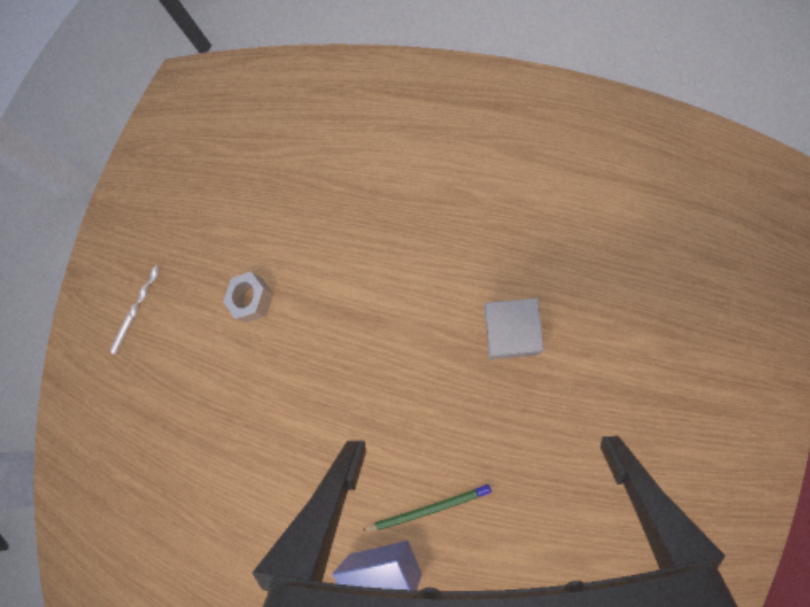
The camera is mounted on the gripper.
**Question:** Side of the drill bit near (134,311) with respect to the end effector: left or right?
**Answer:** Left.

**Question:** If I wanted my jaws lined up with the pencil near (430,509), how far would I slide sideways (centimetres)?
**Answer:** 3.3 centimetres left.

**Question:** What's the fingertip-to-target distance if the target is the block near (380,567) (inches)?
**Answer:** 7.2 inches.

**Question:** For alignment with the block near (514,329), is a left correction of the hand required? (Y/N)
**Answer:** N.

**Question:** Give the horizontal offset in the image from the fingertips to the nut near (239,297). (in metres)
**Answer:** 0.213 metres left.

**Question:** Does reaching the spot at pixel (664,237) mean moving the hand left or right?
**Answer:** Right.

